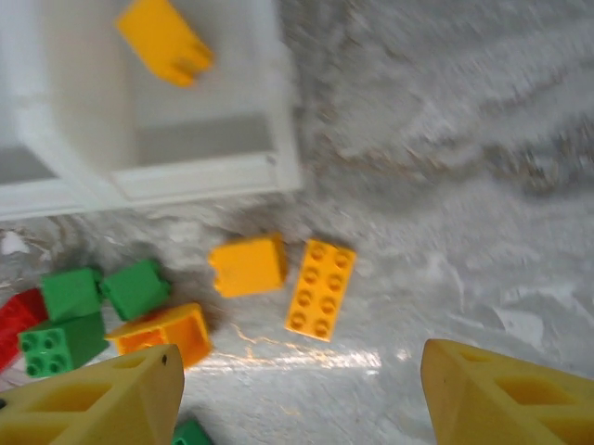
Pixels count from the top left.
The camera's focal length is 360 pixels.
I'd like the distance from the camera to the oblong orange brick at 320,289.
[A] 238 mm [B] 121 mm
A
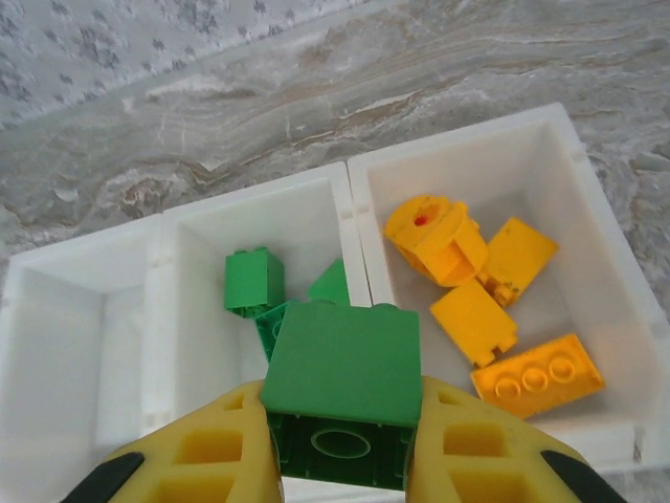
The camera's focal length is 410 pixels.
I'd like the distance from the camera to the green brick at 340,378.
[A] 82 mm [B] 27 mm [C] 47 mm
A
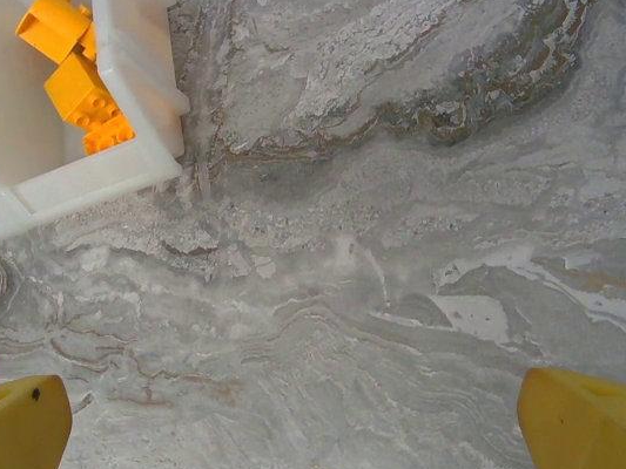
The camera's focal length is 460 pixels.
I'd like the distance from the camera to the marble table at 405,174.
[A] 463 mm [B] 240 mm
B
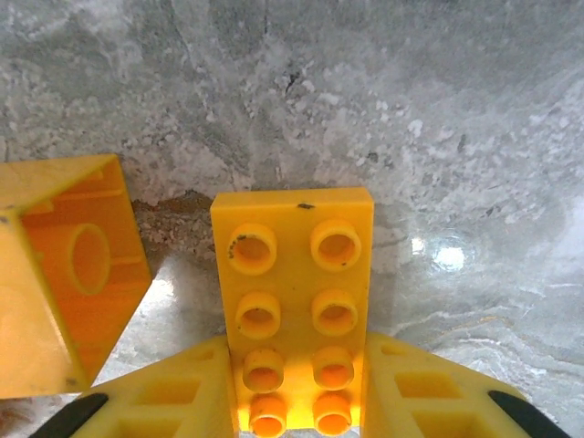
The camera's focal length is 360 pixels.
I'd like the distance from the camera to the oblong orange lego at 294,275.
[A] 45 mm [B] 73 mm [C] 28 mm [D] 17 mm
B
